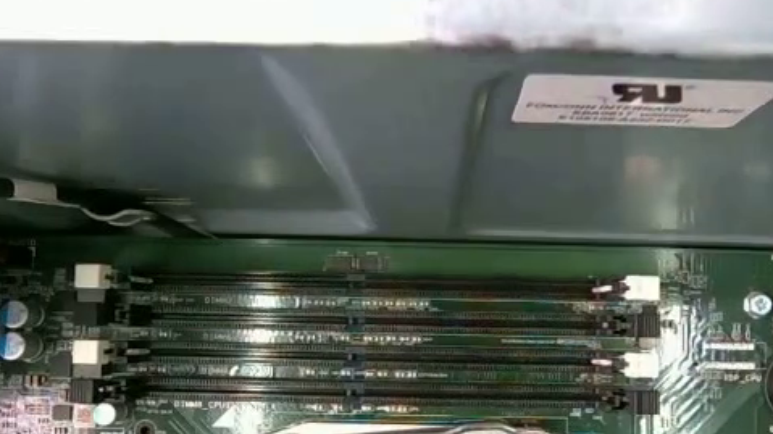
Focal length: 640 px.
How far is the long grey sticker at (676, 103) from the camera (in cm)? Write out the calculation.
True size ≈ 3.0 cm
Edge pixels: (520, 98), (762, 106)
Size in the image = √((762 − 520)² + (106 − 98)²) = 242 px
Distance from the camera = focal length × true size / size in the image = 640 × 3.0 / 242 = 7.9 cm
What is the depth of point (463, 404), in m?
0.18
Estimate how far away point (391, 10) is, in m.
0.04
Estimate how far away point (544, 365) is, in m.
0.18
